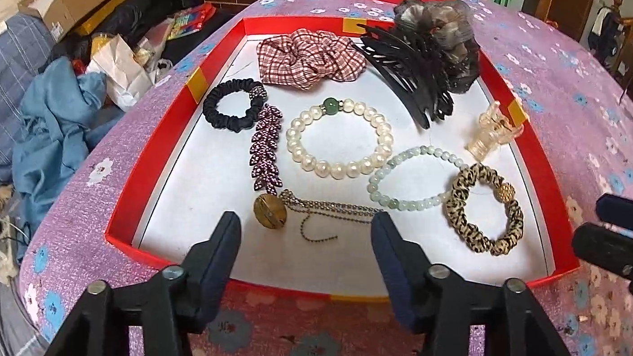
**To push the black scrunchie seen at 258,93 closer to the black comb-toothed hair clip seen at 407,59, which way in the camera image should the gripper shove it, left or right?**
right

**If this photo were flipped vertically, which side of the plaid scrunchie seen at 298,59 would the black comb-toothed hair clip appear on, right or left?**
right

